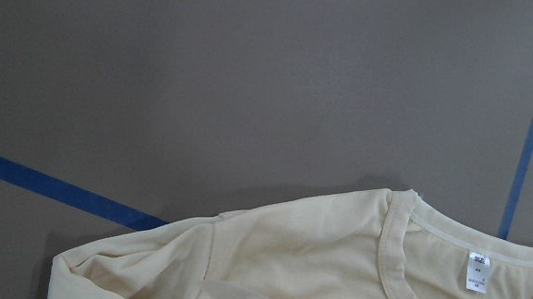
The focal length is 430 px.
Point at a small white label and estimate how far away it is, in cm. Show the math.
Location: (478, 265)
Endpoints: (475, 290), (480, 255)
Size in pixels = sqrt((480 - 475)^2 + (290 - 255)^2) = 35 px
Actual size: about 2.5 cm
Distance from the camera = focal length * actual size / size in pixels = 430 * 2.5 / 35 = 30.7 cm
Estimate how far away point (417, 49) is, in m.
0.290
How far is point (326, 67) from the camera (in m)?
0.265
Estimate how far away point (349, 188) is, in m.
0.272
